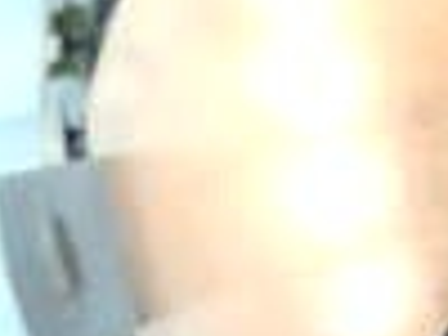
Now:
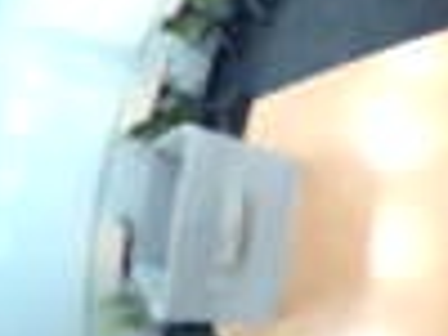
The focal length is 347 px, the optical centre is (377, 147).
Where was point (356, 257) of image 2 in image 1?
[144, 246]
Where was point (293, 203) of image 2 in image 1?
[108, 208]
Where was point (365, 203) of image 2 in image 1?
[133, 186]
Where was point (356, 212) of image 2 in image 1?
[132, 198]
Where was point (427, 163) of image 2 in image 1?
[145, 119]
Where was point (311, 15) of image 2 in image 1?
out of view
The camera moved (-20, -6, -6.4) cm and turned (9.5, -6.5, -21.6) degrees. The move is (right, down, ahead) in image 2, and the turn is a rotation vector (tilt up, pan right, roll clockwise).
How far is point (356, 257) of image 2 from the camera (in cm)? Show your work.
In image 1: (144, 246)
Lens distortion: too large to triangulate
Estimated depth ≈ 37.0 cm
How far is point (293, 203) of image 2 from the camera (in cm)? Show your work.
In image 1: (108, 208)
Lens distortion: too large to triangulate
Estimated depth ≈ 45.9 cm
